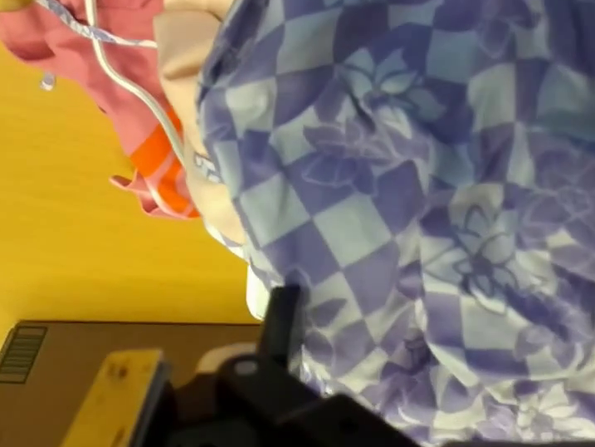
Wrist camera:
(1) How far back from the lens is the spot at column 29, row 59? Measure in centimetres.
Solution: about 45.2 cm
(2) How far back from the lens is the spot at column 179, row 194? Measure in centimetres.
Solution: about 46.9 cm
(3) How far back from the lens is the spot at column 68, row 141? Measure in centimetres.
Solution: about 54.6 cm
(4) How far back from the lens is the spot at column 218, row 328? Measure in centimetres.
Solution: about 73.7 cm
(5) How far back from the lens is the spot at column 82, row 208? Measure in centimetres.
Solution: about 61.0 cm
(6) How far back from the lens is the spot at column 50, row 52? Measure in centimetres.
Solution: about 44.5 cm
